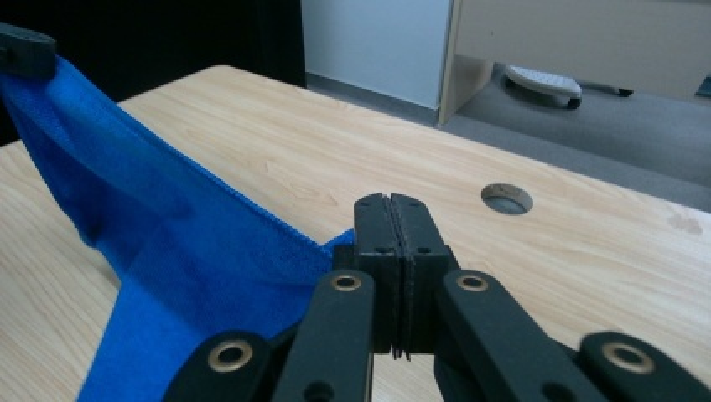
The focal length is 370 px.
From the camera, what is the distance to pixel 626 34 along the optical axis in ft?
3.602

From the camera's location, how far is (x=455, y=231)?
331mm

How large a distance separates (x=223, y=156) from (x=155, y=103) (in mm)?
209

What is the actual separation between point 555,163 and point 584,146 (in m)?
0.195

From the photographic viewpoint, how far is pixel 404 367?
23.9 centimetres

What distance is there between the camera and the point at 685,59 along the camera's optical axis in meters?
1.046

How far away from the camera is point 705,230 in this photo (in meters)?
0.326

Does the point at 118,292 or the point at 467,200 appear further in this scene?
the point at 467,200

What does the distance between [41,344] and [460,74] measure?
5.366ft

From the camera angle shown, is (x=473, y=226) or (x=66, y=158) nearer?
(x=66, y=158)

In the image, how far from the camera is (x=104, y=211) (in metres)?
0.287

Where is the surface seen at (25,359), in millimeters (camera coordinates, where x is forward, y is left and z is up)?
(248, 224, -109)

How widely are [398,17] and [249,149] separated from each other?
128.7 centimetres

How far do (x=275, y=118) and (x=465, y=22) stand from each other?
1161 millimetres

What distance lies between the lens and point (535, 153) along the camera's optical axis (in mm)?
1448

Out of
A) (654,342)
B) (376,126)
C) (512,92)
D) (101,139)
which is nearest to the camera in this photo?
(101,139)

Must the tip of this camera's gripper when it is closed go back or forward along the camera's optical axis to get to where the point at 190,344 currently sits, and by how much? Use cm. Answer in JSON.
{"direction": "forward", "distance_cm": 13.7}

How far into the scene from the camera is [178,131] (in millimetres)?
480

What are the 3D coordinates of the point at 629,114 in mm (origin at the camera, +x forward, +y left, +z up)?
(1661, -1264, 395)

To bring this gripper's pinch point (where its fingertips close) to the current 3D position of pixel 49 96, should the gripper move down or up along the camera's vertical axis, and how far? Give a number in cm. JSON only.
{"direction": "up", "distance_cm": 7.2}

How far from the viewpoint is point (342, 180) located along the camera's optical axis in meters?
0.394

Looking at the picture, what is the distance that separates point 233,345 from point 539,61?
1501 mm

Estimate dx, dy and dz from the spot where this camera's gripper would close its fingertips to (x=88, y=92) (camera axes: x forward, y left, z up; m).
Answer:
(0.109, 0.172, 0.073)

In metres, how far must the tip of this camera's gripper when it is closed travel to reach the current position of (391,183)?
0.278

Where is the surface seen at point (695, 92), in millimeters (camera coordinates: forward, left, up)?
(1072, -1006, 319)

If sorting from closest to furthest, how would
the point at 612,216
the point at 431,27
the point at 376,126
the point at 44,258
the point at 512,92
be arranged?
the point at 44,258
the point at 612,216
the point at 376,126
the point at 431,27
the point at 512,92

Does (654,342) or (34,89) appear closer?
(34,89)
